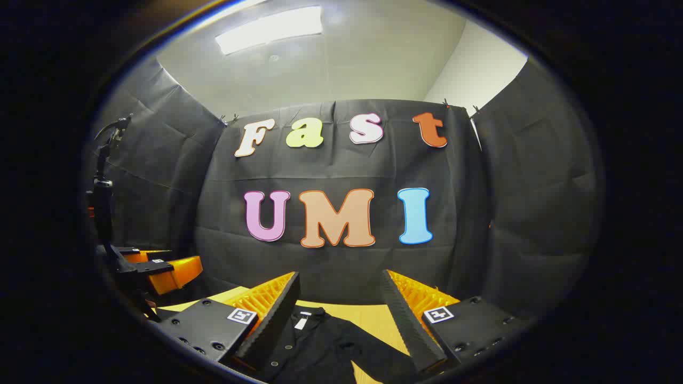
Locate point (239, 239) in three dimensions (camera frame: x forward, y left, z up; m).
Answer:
(0.919, 0.578, -0.209)

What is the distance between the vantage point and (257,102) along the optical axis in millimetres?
1949

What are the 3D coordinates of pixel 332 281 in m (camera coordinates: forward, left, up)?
(0.835, 0.022, -0.422)

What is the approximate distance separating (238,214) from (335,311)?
82.6 centimetres

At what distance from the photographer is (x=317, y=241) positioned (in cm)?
87.7

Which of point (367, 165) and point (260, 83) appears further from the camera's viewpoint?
point (260, 83)

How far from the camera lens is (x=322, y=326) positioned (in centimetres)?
55.5

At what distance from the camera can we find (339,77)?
1690 millimetres

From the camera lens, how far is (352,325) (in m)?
0.576

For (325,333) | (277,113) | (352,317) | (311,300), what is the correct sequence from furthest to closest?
1. (277,113)
2. (311,300)
3. (352,317)
4. (325,333)

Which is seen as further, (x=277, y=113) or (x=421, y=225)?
(x=277, y=113)

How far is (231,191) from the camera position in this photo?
3.253 ft

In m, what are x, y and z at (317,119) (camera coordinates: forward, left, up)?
(1.053, 0.131, 0.690)

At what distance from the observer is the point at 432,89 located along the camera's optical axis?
180.0 cm

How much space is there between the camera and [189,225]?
2.991 ft

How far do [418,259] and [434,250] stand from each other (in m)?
0.106

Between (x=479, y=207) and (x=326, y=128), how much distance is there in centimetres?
112.6

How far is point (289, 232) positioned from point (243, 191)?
0.433m

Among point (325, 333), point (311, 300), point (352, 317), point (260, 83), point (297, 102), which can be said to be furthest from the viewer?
point (297, 102)

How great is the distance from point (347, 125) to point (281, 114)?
0.525 meters

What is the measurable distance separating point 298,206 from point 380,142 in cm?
64.5

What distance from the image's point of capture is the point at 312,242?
878 mm

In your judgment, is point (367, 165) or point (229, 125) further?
point (229, 125)
